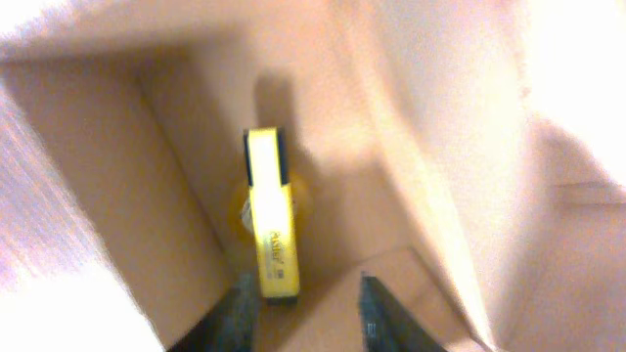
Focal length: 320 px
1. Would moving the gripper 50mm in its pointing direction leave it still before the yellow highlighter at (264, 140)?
Yes.
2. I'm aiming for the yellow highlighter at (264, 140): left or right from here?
Left, no doubt.
